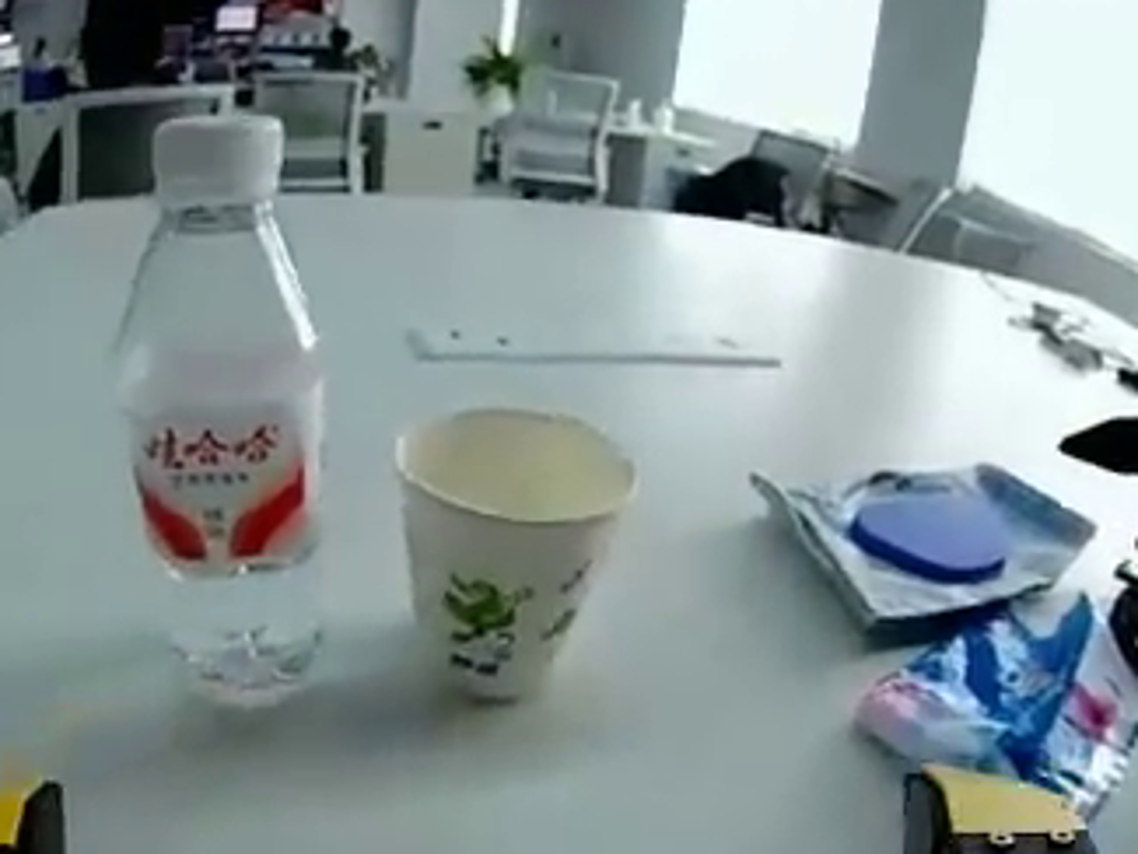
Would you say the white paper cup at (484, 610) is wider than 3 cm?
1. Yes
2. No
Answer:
1
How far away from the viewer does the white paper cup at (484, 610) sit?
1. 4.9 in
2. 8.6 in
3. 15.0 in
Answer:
2
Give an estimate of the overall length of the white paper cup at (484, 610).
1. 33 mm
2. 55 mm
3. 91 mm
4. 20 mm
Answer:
3
